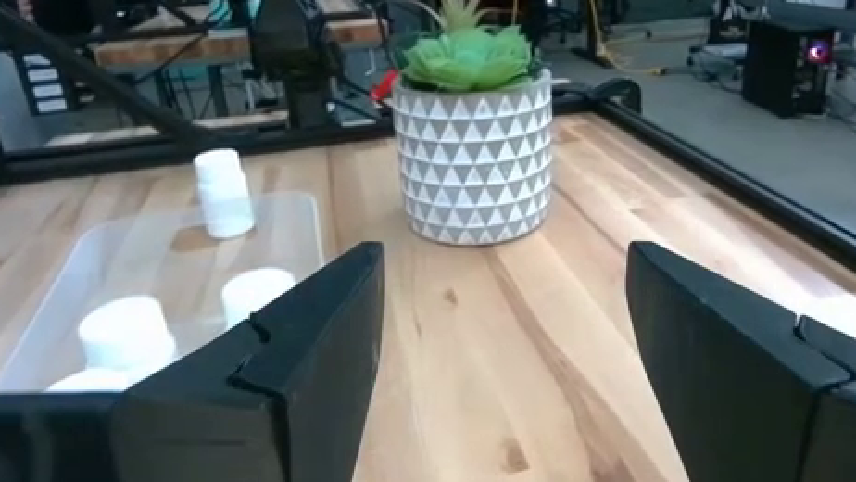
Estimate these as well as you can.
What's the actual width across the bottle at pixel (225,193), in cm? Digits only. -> 4.2
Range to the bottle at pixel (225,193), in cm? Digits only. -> 51.5
